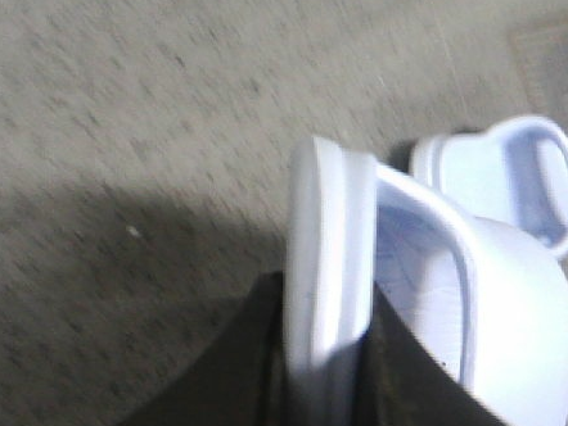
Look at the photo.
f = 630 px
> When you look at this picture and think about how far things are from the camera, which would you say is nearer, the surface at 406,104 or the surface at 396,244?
the surface at 396,244
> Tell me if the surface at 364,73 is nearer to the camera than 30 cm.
no
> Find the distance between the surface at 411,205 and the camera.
15.3 cm
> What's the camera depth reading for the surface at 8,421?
18.4 cm
